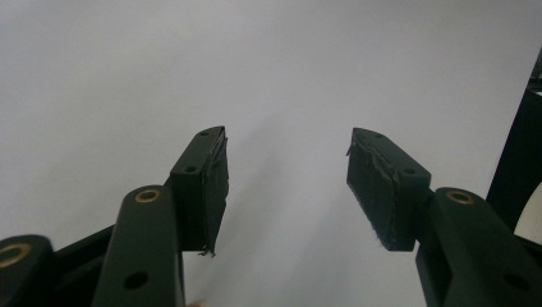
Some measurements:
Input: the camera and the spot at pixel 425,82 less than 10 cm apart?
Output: no
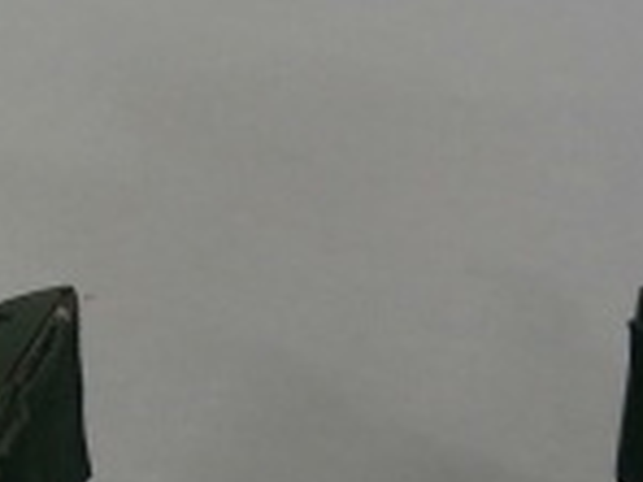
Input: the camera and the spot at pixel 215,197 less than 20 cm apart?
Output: yes
